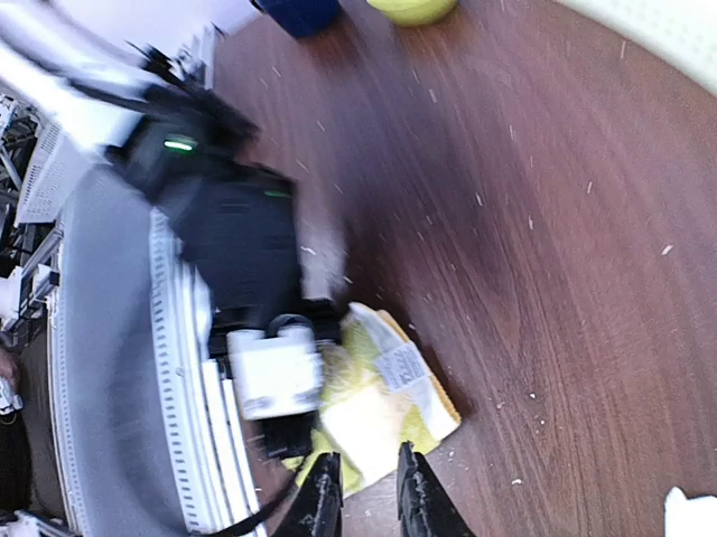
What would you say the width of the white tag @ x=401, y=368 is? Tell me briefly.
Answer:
Just about 34 millimeters.
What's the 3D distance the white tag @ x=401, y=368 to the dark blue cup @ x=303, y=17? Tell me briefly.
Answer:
It comes to 427 millimeters.
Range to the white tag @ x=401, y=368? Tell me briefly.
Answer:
Estimated at 282 millimeters.
